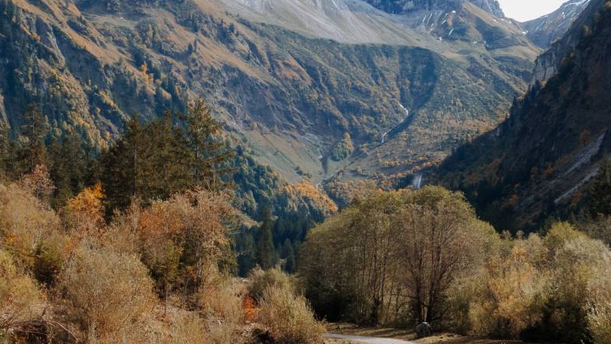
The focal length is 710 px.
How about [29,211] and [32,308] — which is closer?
[32,308]

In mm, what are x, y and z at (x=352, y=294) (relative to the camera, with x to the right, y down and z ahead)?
(5050, 12923, 77942)

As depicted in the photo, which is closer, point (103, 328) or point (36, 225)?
point (103, 328)

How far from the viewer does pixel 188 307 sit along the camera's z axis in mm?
47406

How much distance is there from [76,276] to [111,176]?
33.4m

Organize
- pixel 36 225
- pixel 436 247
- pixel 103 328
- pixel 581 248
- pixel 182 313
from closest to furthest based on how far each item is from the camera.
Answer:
pixel 103 328 < pixel 182 313 < pixel 36 225 < pixel 581 248 < pixel 436 247

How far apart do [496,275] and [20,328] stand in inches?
1905

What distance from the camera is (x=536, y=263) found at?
73071 millimetres

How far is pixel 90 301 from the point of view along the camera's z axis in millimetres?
31133

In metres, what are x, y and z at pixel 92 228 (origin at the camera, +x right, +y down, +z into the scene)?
(-14.58, 3.79, 49.44)

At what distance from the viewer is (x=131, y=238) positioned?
4532 cm

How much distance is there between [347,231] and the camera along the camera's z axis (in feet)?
254

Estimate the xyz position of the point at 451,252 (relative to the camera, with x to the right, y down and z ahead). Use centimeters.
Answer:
(1451, 782, 7166)

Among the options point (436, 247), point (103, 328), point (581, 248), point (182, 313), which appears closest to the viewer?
point (103, 328)

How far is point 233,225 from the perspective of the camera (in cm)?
5622

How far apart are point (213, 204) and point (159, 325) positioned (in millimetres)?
19521

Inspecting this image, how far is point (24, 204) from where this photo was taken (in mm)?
51045

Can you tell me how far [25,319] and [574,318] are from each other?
3712 cm

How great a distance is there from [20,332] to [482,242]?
56.0 meters

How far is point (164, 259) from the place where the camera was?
152 feet

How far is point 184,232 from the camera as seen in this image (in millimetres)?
49493

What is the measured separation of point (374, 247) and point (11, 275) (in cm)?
4698

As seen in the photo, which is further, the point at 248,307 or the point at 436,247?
the point at 436,247
